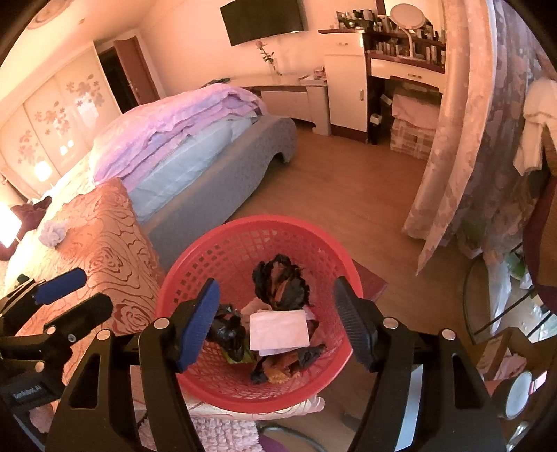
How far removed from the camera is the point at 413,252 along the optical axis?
722mm

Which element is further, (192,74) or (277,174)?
(192,74)

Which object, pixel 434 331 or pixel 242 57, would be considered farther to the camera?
pixel 242 57

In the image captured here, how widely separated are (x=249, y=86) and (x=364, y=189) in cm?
133.1

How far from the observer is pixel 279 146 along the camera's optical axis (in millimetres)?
1110

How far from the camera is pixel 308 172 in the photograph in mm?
1171

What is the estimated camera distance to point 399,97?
98.5 cm

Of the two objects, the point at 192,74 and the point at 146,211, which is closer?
the point at 146,211

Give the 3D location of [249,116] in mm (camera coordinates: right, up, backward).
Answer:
(-145, 602, -1031)

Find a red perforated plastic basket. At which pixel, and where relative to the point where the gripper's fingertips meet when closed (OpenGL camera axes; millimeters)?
(226, 265), offset (-65, -9, -138)

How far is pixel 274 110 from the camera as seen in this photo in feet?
5.103

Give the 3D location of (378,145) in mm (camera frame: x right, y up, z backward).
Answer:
(682, 559, -1241)

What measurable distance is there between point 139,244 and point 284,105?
1.531m

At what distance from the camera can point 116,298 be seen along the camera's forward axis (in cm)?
17.1

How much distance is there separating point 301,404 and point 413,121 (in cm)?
141.5

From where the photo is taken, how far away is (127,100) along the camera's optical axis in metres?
2.440

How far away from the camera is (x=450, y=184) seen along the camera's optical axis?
406 millimetres

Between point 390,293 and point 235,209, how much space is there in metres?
0.797
